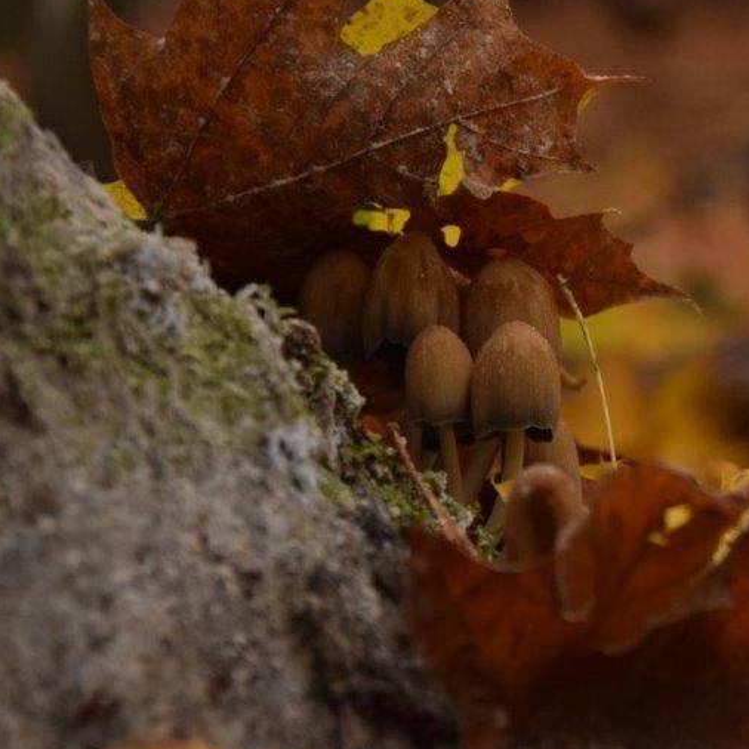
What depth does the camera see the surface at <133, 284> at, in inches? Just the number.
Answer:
19.5
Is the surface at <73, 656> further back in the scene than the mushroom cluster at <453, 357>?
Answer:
No.
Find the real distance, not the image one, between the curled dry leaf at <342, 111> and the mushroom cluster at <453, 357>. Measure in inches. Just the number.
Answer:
2.6
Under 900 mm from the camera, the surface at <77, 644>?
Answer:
Yes.
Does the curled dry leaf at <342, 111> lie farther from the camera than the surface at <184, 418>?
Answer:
Yes.
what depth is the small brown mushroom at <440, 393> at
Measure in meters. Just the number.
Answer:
0.545
